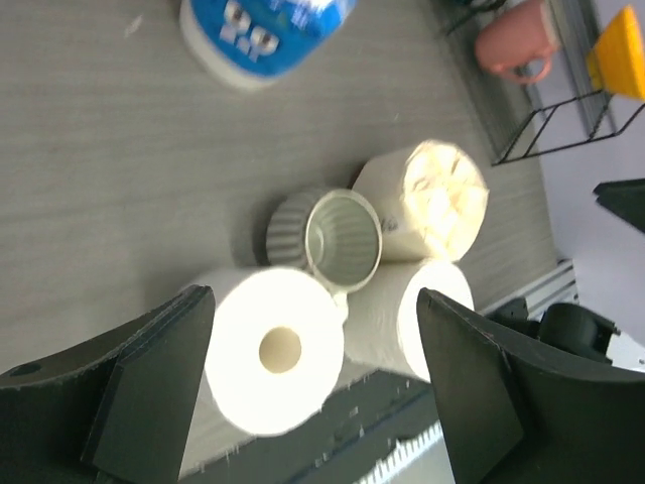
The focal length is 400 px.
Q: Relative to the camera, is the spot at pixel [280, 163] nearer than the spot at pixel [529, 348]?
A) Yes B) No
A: B
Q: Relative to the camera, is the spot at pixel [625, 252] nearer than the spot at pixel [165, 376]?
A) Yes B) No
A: B
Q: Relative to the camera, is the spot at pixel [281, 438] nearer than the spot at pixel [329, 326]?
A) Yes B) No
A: B
